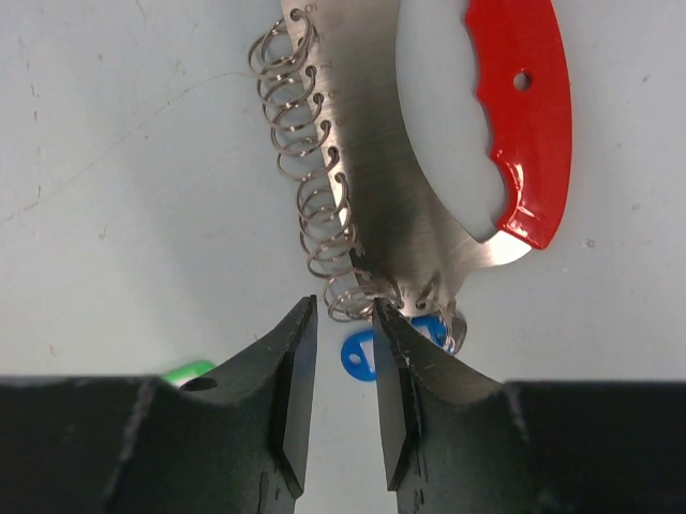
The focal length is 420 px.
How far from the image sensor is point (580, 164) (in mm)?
153

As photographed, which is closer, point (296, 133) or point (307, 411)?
point (307, 411)

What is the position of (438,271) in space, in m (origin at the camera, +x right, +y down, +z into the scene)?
(0.037, 0.005, 0.172)

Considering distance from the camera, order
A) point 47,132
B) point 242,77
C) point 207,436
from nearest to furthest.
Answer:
point 207,436
point 242,77
point 47,132

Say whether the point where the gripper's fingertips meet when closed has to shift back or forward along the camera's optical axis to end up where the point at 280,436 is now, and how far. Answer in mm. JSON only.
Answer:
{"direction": "back", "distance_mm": 79}

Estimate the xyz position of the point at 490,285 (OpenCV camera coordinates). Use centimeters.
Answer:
(5.8, 1.1, 17.1)

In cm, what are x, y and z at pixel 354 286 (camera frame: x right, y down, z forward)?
(0.3, 1.2, 18.2)

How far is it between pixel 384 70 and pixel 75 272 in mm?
179

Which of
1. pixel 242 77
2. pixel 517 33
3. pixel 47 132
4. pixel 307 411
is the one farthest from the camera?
pixel 47 132

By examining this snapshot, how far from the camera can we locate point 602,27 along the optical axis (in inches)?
5.58

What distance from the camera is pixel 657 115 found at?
0.145 m

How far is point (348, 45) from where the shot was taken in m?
0.159

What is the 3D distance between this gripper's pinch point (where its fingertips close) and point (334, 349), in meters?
0.049

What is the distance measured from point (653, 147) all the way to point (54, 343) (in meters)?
0.292

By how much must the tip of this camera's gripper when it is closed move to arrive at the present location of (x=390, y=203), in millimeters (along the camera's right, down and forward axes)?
(18, -39, 19)

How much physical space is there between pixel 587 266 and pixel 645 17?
3.42 inches

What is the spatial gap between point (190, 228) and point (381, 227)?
8.8cm

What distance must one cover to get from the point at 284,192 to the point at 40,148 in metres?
0.124

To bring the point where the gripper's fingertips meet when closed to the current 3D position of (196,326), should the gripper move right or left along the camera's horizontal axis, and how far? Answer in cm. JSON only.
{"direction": "left", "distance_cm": 7.2}

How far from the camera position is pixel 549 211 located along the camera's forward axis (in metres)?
0.155

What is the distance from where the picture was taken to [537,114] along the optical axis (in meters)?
0.149

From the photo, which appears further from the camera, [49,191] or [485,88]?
[49,191]

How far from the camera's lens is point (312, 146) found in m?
0.171

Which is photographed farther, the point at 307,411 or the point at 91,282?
the point at 91,282

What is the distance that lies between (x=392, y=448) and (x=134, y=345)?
0.176 metres

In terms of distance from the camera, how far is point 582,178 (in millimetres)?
154

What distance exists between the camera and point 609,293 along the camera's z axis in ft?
0.533
